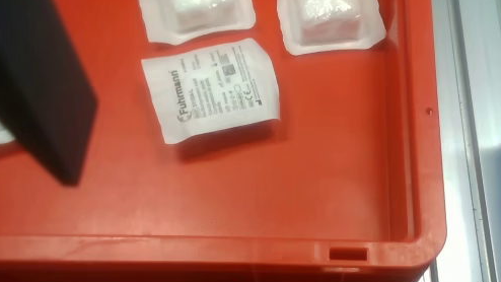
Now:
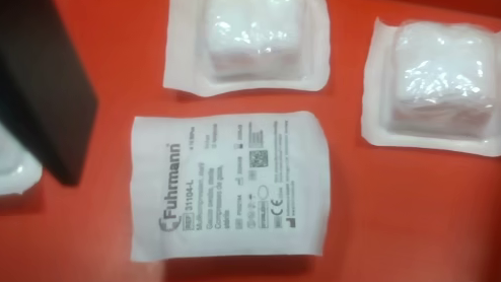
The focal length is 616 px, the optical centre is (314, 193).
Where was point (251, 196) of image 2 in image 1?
[230, 91]
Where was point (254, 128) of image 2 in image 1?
[220, 53]
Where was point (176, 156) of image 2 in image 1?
[177, 78]
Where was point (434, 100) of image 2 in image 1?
[326, 18]
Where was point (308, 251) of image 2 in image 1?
[273, 116]
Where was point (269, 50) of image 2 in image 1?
[214, 5]
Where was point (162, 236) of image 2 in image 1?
[182, 125]
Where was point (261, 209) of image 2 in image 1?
[239, 98]
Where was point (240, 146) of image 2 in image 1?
[215, 65]
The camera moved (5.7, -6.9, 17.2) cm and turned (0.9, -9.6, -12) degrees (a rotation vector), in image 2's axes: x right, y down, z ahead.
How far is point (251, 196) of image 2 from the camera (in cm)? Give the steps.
In image 1: (230, 91)
Lens distortion: small
Corrected for the turn = (230, 91) rotated by (-0.9, 9.6, 12) degrees = (355, 97)
Shift in x = 355 - 251 = 104 px
Pixels from centre = 355 - 314 = 41 px
Depth = (focal length · move right - pixels from centre · move ahead) / shift = (616 · 5.7 - 41 · 17.2) / 104 = (3511.2 - 705.2) / 104 = 2806 / 104 = 27.0 cm
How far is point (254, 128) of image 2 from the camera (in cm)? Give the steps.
In image 1: (220, 53)
Lens distortion: small
Corrected for the turn = (220, 53) rotated by (-0.9, 9.6, 12) degrees = (353, 59)
Shift in x = 353 - 254 = 99 px
Pixels from centre = 353 - 314 = 39 px
Depth = (focal length · move right - pixels from centre · move ahead) / shift = (616 · 5.7 - 39 · 17.2) / 99 = (3511.2 - 670.8) / 99 = 2840.4 / 99 = 28.7 cm
